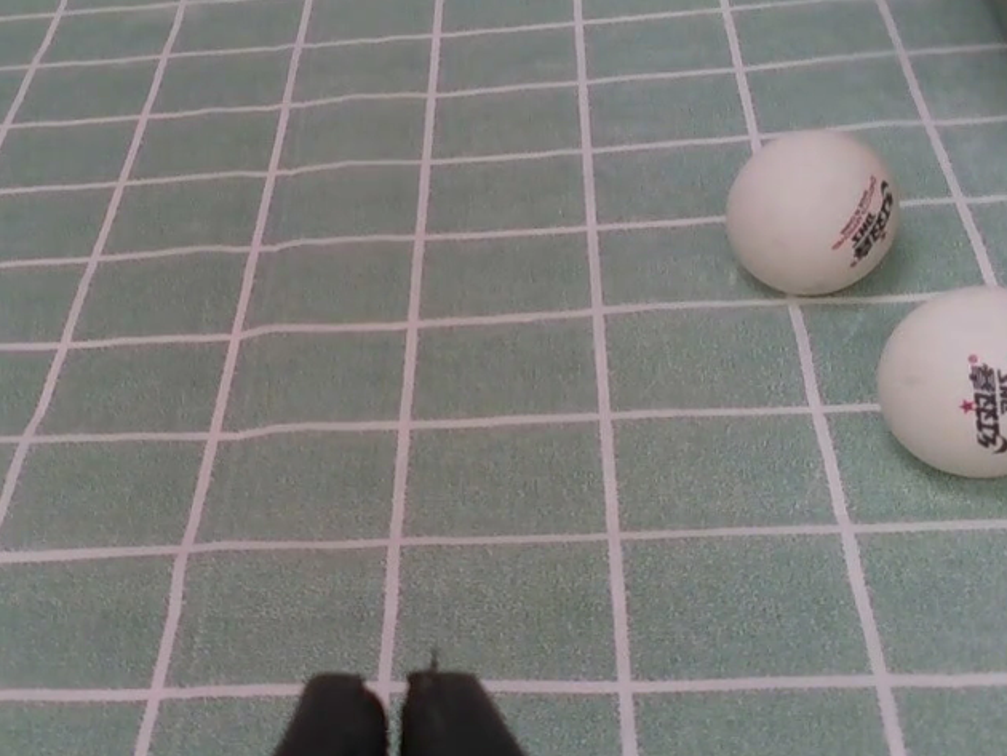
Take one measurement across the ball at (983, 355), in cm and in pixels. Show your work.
Physical size ≈ 4.4 cm
Endpoints: (983, 286), (983, 477)
Size in the image = 477 - 286 = 191 px
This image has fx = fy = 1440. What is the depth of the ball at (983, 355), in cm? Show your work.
Depth = focal length × physical size / size in the image = 1440 × 4.4 / 191 = 33.2 cm
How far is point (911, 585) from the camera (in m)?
0.323
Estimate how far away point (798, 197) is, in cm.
37.5
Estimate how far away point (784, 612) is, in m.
0.322
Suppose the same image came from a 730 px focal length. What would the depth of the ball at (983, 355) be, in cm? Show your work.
Depth = focal length × physical size / size in the image = 730 × 4.4 / 191 = 16.8 cm
